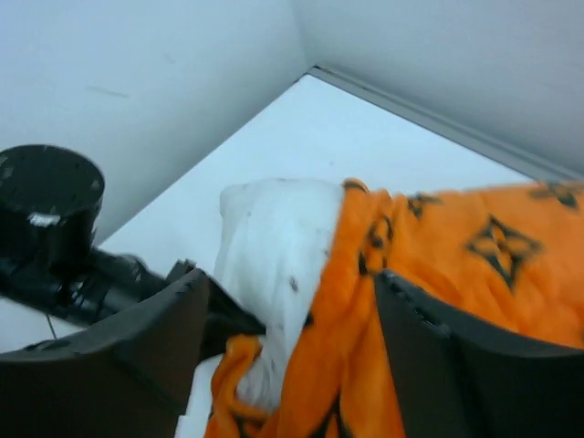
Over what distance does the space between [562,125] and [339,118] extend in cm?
34.4

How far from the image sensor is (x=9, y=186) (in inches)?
7.47

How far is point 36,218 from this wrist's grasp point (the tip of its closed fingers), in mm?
146

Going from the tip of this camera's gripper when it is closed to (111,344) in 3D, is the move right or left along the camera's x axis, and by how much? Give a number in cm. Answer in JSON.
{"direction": "left", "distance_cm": 3.7}

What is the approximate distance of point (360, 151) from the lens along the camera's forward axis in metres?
0.616

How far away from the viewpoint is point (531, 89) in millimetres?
476

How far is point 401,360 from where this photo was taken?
4.48 inches

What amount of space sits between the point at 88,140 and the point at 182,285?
0.636 m

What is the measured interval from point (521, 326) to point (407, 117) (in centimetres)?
45.2

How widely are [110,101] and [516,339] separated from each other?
27.86 inches

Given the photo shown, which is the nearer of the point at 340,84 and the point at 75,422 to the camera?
the point at 75,422

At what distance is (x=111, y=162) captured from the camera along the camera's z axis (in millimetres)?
687

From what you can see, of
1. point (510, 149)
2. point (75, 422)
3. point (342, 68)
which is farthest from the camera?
point (342, 68)

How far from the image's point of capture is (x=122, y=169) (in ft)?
2.320

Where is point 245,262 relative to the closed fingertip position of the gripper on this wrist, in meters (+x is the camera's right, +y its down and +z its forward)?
(-0.044, 0.014, 0.174)

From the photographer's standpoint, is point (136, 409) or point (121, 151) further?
point (121, 151)

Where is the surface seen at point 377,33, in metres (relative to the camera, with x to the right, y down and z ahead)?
(0.141, -0.327, 0.617)

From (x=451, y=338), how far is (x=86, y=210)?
0.649 ft

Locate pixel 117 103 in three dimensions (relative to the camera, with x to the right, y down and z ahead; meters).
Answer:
(-0.321, -0.210, 0.635)

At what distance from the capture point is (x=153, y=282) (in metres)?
0.258

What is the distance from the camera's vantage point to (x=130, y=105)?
0.650 meters

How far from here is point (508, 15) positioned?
43.6cm

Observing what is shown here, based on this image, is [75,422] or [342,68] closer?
[75,422]

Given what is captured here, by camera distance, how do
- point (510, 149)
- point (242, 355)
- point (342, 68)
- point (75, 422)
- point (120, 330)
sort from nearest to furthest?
point (75, 422), point (120, 330), point (242, 355), point (510, 149), point (342, 68)

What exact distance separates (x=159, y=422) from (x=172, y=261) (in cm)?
52.6

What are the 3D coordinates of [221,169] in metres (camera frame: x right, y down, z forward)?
(-0.142, -0.098, 0.677)

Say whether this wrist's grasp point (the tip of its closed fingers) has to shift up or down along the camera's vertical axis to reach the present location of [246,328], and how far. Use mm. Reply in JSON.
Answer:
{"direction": "down", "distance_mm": 67}
